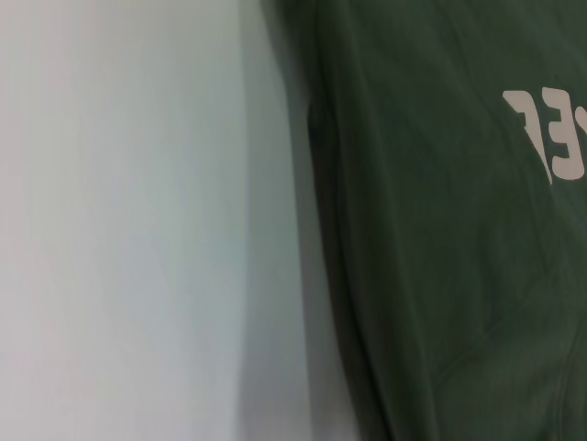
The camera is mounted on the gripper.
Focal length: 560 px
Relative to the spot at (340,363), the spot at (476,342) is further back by 0.043 meters.
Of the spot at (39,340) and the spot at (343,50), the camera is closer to the spot at (39,340).
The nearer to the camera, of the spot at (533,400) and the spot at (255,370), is the spot at (255,370).
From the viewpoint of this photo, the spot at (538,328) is 0.278 meters away.
